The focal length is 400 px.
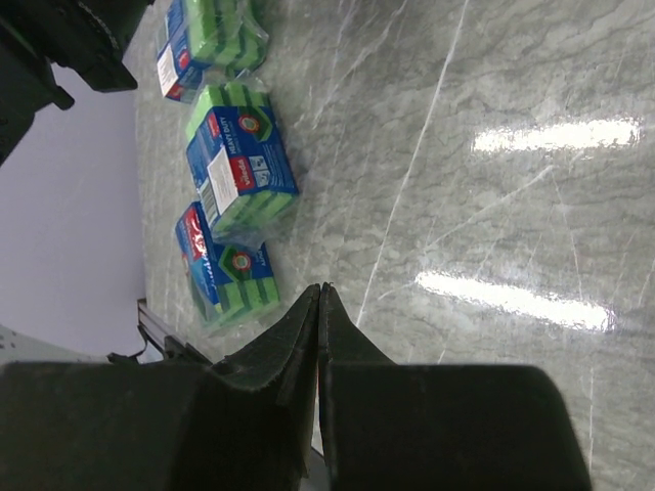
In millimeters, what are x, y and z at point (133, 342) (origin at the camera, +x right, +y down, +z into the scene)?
(-429, 210, 850)

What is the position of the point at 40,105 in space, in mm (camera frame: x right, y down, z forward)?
(-162, -76, 218)

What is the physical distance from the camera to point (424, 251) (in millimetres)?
266

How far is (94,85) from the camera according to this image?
0.779 feet

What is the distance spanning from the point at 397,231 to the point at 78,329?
2.491 ft

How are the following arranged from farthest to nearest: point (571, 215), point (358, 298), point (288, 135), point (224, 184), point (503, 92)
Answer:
point (288, 135) → point (224, 184) → point (358, 298) → point (503, 92) → point (571, 215)

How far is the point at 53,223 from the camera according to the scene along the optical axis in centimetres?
73.2

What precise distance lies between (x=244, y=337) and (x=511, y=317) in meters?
0.339

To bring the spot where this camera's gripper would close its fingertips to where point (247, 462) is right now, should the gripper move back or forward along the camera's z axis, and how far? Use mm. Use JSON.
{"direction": "back", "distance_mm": 101}

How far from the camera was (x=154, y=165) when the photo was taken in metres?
0.690

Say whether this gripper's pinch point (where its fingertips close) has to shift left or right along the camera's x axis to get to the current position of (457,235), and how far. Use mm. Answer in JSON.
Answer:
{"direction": "right", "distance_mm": 80}

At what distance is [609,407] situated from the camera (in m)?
0.191

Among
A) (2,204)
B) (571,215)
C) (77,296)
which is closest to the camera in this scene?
(571,215)

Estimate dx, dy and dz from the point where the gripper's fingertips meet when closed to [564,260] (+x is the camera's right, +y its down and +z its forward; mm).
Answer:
(120, -10, 51)

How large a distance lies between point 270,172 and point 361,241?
0.335 ft

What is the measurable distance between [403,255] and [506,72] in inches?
5.03

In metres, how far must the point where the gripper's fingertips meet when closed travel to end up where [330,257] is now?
0.193

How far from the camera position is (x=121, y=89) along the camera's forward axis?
0.246 meters

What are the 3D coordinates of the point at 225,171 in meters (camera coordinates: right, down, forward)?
(-0.093, -0.061, 0.341)

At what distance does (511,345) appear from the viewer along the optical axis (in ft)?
0.741

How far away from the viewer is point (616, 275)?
183 millimetres

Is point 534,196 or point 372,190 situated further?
point 372,190

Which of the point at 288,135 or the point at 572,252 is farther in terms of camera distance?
the point at 288,135

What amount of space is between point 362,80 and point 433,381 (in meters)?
0.293

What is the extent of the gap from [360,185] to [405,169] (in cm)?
4.6

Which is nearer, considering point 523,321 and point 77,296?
point 523,321

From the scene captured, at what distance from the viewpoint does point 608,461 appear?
0.193m
